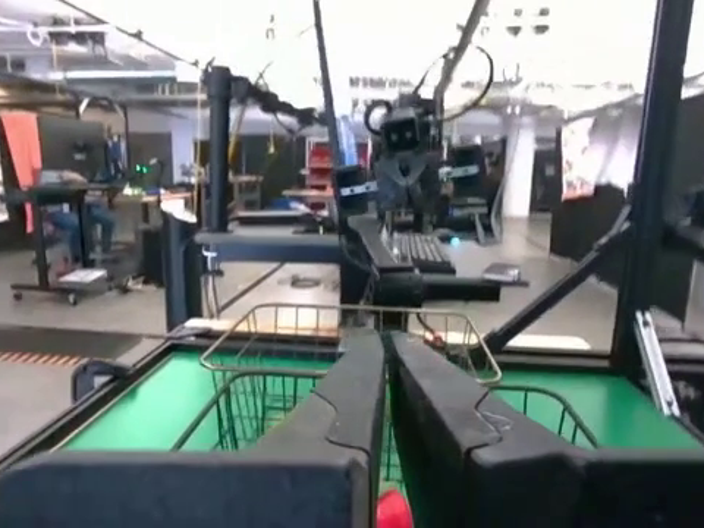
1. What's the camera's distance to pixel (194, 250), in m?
I'd estimate 1.267 meters.
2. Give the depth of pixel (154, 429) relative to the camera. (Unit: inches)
22.3 inches.
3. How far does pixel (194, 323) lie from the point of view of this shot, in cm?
That's 98.3 centimeters.
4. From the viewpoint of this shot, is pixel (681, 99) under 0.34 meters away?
nope
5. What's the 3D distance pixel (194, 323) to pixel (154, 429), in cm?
Around 43.2 centimeters, point to point.
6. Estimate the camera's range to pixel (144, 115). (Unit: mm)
I'd estimate 5101 millimeters.
